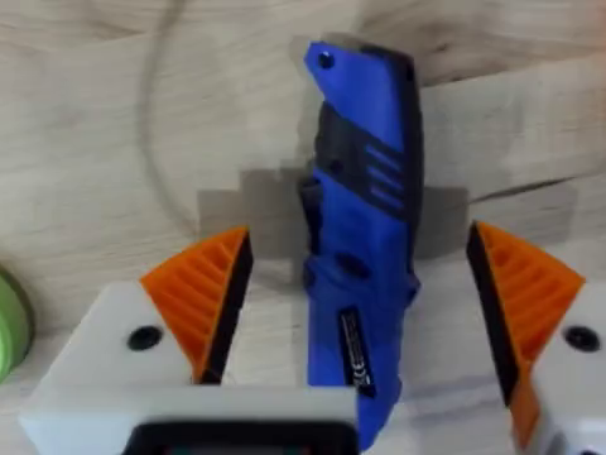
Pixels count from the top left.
For this image, determine the depth of pixel [187, 205]. Answer in centimeters. Answer in JSON.
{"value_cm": 23.4}

For this image, determine the depth of pixel [436, 296]. Answer in centimeters. Answer in JSON.
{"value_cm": 24.8}

For this image, determine the depth of pixel [383, 321]. Answer in centimeters. Answer in JSON.
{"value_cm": 20.9}

For this image, determine the depth of pixel [390, 381]. Answer in centimeters. Answer in JSON.
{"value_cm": 22.6}

For this image, determine the depth of pixel [234, 196]. Answer in centimeters. Answer in JSON.
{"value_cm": 23.2}

For this image, determine the depth of pixel [539, 224]. Answer in centimeters. Answer in JSON.
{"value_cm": 22.9}

